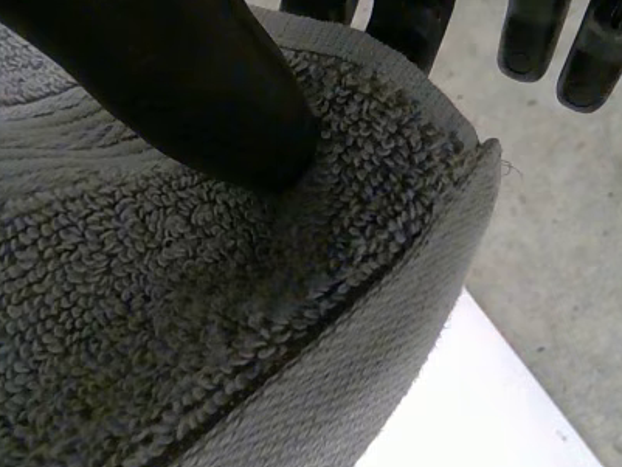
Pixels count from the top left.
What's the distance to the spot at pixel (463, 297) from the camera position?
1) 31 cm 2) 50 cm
2

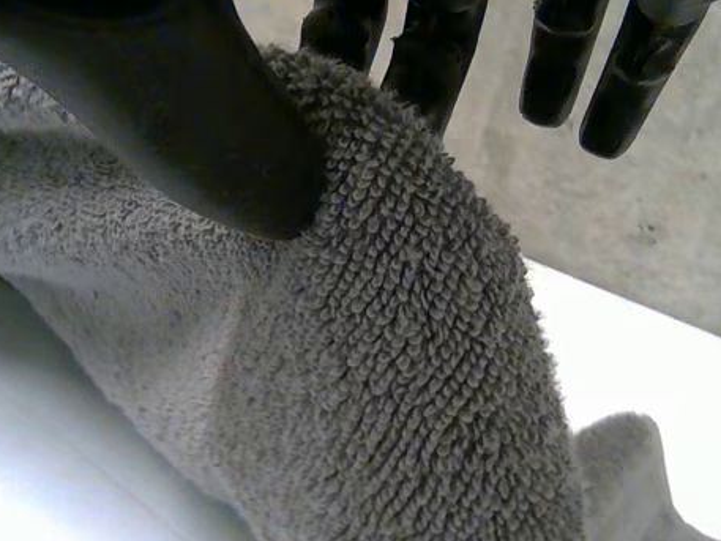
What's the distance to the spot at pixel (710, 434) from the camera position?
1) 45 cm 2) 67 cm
1

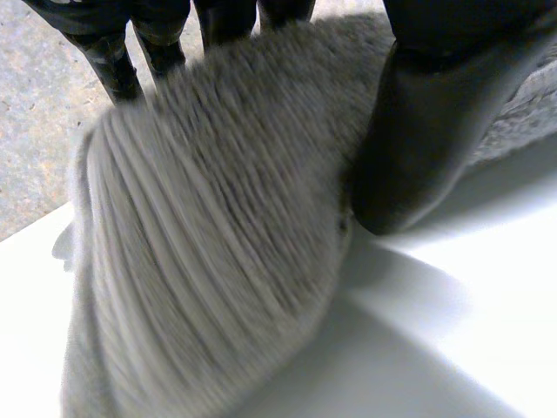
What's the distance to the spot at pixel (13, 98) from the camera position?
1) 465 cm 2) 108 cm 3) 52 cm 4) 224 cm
3

